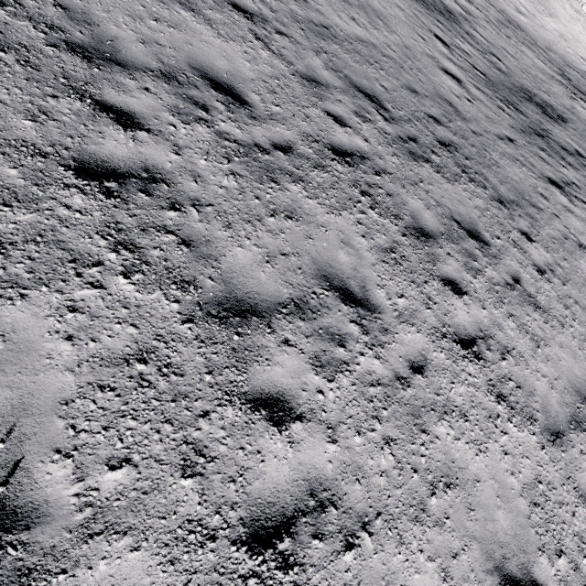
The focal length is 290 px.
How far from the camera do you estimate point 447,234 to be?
6.05m

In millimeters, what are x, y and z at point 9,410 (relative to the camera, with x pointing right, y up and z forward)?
(-2159, -896, 2232)

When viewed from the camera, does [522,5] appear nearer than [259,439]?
No

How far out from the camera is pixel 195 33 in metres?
5.30

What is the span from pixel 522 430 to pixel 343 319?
354 centimetres

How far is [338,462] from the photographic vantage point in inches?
126

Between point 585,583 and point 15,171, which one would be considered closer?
point 15,171

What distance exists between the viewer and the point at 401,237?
5.33m

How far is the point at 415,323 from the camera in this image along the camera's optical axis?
4.58 meters

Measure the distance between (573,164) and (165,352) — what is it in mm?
17804

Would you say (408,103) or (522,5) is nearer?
(408,103)

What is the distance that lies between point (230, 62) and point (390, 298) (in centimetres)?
513

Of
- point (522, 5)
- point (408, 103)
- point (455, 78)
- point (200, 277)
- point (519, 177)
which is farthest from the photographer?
point (522, 5)

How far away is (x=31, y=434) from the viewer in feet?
7.32

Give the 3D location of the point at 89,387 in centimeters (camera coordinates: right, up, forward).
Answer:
(-174, -81, 250)

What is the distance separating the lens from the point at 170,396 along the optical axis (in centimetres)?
274

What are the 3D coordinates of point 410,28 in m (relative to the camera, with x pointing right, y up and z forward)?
(4.56, 10.24, 11.36)

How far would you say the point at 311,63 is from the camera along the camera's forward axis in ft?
22.0

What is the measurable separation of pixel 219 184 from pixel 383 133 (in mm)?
4627

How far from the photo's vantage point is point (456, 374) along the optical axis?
4531 mm

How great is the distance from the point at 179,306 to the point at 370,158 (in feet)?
16.2

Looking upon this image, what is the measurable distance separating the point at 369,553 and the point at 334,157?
5.75 meters

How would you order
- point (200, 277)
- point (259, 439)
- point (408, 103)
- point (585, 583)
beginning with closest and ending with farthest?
1. point (259, 439)
2. point (200, 277)
3. point (585, 583)
4. point (408, 103)
